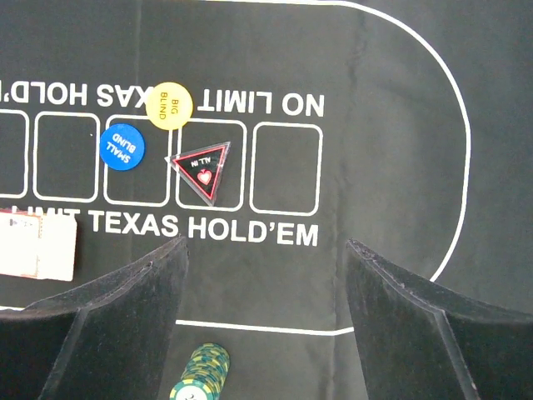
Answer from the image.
the blue button at (x=121, y=142) real width:
4.8 cm.
true distance the triangle at (x=201, y=166) to the blue button at (x=121, y=142):
9.0 cm.
